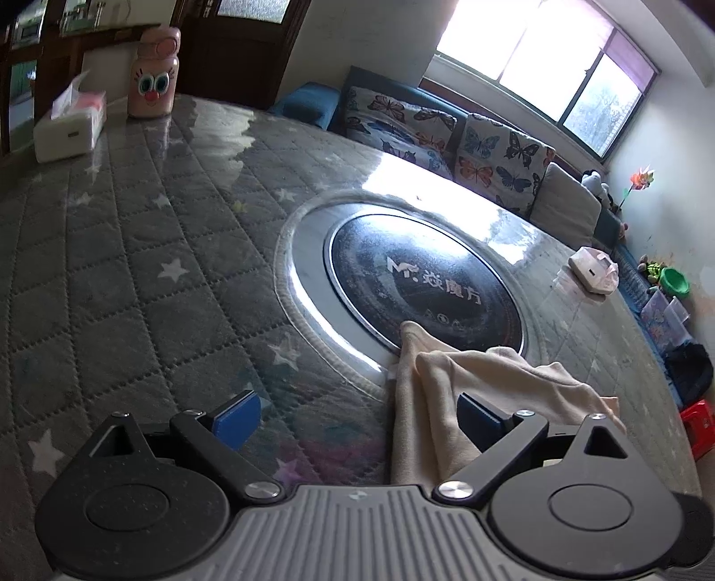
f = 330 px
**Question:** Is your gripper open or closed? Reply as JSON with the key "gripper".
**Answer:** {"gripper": "open"}

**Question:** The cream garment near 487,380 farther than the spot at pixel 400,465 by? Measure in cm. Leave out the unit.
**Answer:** 6.3

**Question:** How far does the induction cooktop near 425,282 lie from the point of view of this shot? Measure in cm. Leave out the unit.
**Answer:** 33.3

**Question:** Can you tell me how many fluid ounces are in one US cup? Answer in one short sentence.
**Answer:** One US cup is 8 US fluid ounces.

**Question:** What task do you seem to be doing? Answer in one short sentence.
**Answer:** I seem to be handling or folding a beige piece of fabric on a table.

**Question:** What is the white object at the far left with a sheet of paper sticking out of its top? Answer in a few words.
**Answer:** A tissue box.

